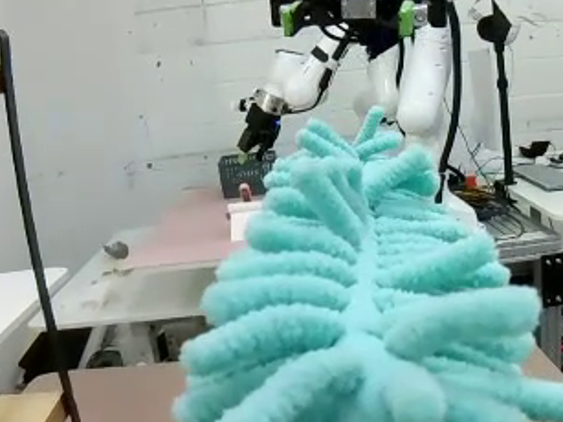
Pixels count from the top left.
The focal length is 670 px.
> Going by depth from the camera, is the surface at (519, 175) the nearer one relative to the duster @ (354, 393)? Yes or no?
No.
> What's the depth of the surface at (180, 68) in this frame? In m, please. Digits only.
3.206
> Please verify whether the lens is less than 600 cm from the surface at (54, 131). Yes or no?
Yes.
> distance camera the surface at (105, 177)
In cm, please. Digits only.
328.9
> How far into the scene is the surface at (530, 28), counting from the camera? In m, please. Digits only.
3.271
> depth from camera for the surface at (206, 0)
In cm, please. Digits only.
314.5
